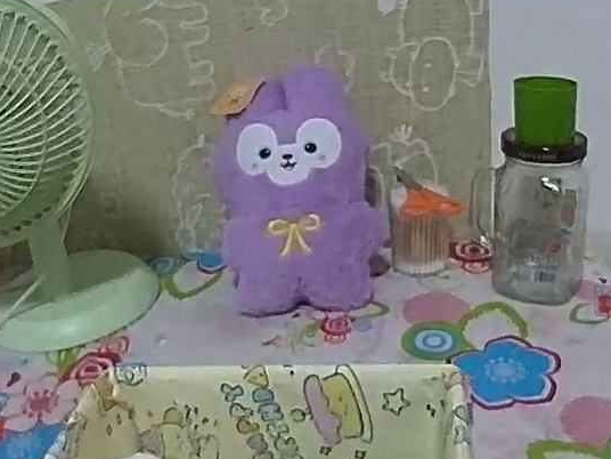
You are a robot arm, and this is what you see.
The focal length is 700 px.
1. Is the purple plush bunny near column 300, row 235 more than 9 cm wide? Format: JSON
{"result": true}
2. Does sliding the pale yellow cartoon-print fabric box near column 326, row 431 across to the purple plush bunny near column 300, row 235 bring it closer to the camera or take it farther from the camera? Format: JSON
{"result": "farther"}
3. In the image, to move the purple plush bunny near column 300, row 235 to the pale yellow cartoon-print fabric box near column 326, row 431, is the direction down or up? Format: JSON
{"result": "down"}
